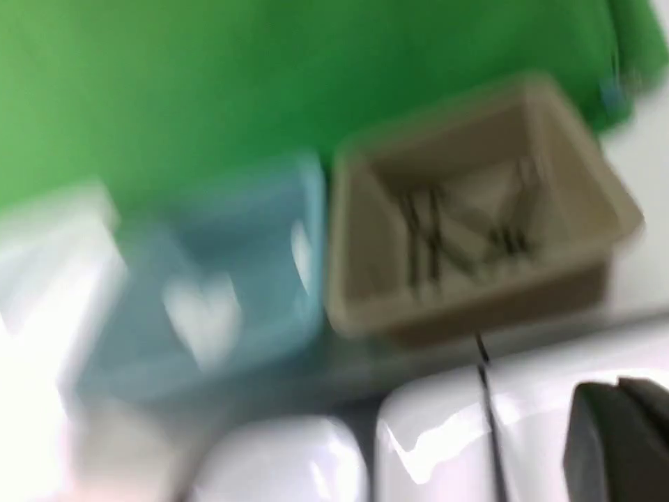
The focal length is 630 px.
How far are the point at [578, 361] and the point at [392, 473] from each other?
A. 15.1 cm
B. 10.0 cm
A
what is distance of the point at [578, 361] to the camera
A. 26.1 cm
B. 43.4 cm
B
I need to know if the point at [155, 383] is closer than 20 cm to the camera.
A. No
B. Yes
A
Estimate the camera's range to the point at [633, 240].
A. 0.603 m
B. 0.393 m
B
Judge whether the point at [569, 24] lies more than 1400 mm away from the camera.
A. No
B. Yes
A
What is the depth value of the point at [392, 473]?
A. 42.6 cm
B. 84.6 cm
A
